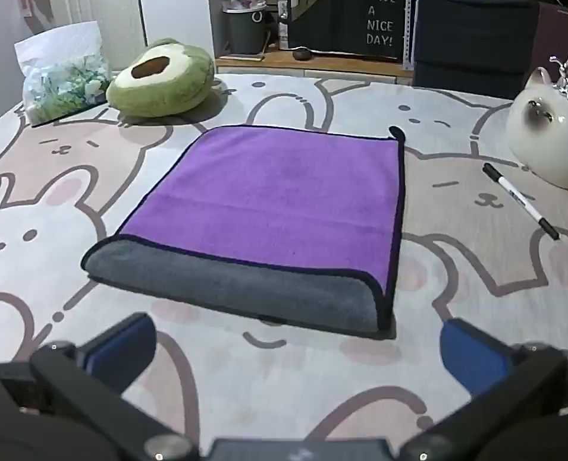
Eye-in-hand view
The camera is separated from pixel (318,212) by 18.5 inches.
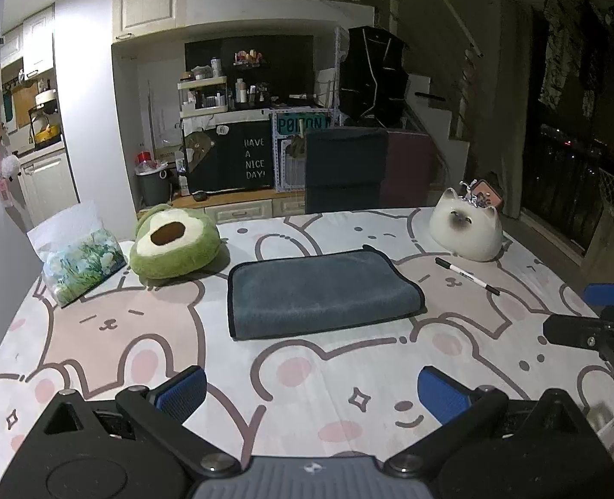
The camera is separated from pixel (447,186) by 97.6 inches.
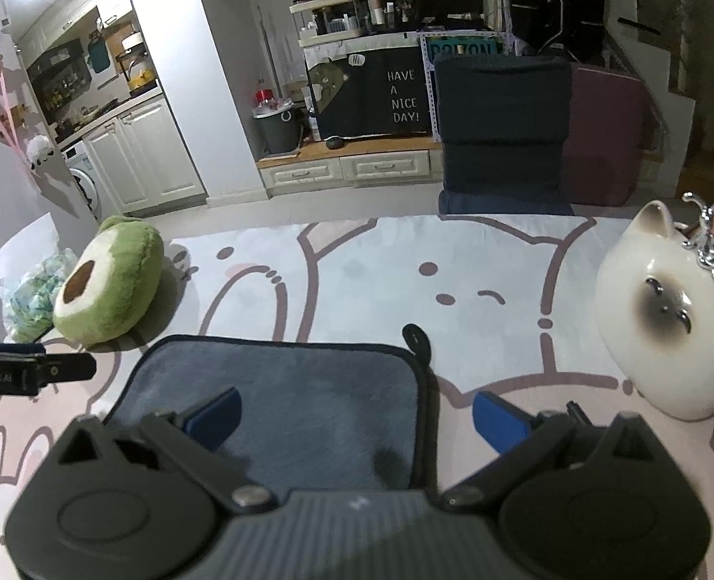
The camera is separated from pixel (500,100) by 30.9 inches.
